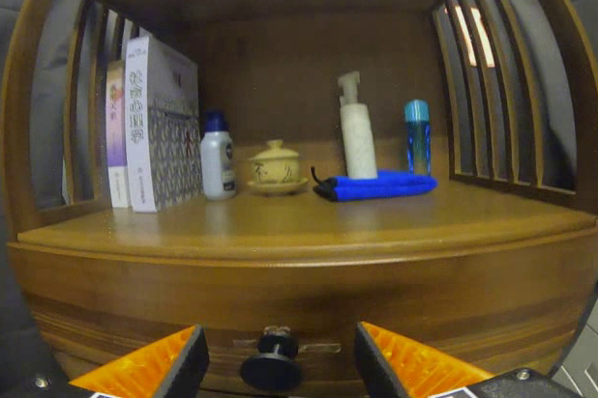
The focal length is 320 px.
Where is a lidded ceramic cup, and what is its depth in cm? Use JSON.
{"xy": [275, 168], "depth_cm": 41.0}
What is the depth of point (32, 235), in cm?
23.9
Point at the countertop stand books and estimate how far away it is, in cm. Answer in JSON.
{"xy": [157, 126], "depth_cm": 35.7}
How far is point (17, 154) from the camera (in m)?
0.235
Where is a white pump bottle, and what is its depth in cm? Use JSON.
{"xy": [357, 130], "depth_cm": 43.2}
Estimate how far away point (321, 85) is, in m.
0.508
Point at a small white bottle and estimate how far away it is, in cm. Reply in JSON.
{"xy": [218, 157], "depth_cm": 40.4}
